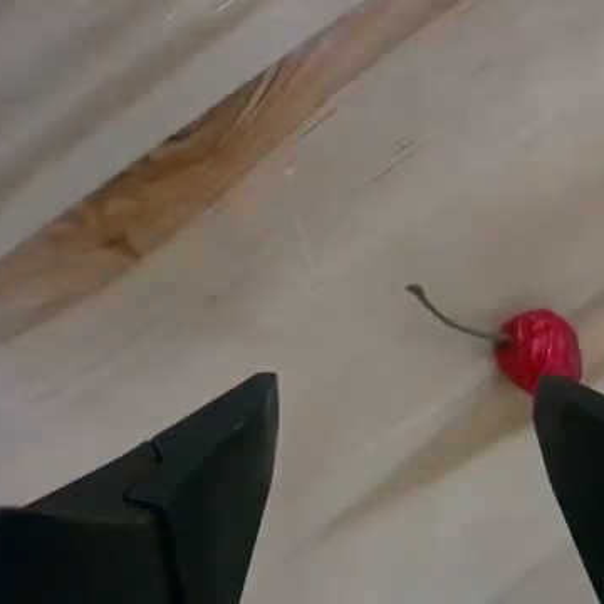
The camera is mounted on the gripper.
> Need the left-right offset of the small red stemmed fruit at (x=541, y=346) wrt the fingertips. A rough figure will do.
Right: 3 cm.
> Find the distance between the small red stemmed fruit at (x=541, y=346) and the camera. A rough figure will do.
Approx. 14 cm.
